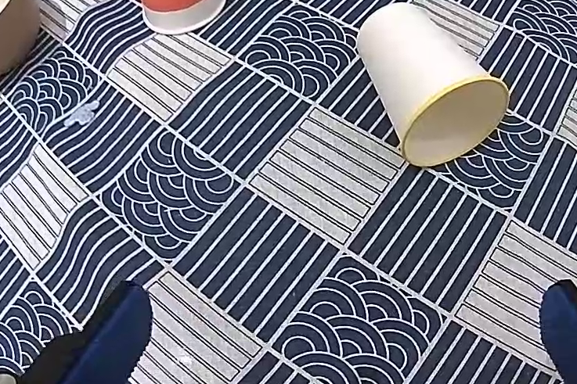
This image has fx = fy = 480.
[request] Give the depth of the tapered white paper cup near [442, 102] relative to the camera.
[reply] around 27.0 centimeters
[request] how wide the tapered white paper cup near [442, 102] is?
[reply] around 6.0 centimeters
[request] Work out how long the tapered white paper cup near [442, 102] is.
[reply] around 10.7 centimeters
